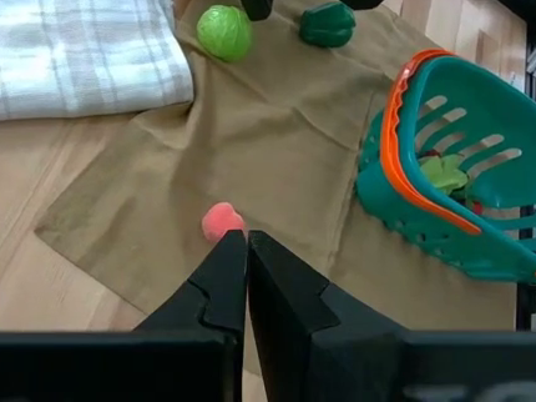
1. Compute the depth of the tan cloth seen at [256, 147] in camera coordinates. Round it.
~37 cm
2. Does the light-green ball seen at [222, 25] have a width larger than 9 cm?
no
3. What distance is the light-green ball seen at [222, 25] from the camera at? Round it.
~36 cm
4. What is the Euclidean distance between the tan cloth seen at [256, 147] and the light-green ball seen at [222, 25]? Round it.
~11 cm
